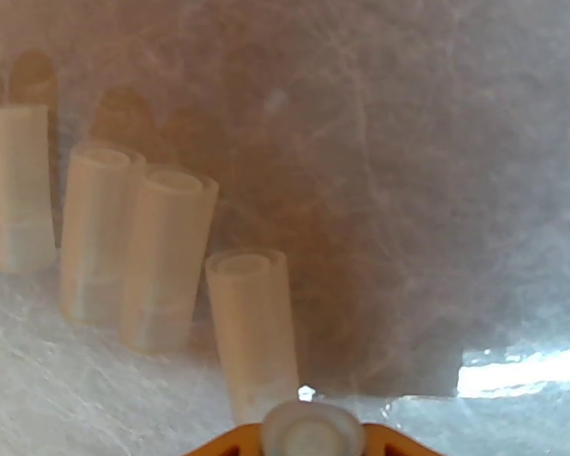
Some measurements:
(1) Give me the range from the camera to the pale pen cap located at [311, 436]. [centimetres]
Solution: Maybe 6.9 centimeters.
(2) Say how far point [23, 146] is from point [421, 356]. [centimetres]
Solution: Close to 9.4 centimeters.
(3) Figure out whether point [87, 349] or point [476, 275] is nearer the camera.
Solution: Point [476, 275] is closer to the camera.
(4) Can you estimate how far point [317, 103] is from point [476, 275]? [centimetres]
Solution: Roughly 4.4 centimeters.
